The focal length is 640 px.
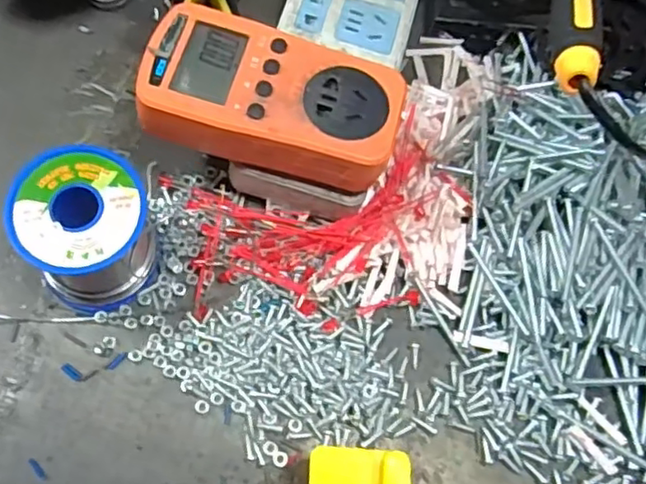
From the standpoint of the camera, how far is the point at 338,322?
13.61 inches

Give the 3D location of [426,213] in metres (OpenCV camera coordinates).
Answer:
(0.055, -0.015, 0.362)

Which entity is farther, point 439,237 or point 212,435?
point 439,237

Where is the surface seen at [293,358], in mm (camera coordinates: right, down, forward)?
(-17, 61, 333)

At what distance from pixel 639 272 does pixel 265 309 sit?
7.92 inches

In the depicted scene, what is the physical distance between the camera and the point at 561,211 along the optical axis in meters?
0.37

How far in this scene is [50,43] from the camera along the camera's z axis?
0.40 meters

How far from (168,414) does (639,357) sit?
24.7cm

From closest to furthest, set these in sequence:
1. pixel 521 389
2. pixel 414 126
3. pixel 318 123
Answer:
pixel 318 123
pixel 521 389
pixel 414 126

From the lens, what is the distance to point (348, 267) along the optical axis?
0.35m

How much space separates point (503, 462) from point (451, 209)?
0.14 m

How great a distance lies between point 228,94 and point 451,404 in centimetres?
19.5

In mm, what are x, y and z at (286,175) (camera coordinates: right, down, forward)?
(-20, -34, 327)

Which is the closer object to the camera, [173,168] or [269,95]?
[269,95]

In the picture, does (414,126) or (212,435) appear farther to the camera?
(414,126)

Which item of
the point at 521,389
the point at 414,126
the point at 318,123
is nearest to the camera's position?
the point at 318,123

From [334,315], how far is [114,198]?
0.13 metres

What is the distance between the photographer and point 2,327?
325 millimetres

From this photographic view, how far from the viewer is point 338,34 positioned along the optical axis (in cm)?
38.1

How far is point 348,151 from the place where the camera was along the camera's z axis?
12.27 inches

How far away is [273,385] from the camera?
32.7 cm

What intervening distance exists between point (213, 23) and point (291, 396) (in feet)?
0.64

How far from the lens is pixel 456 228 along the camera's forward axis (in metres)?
0.37
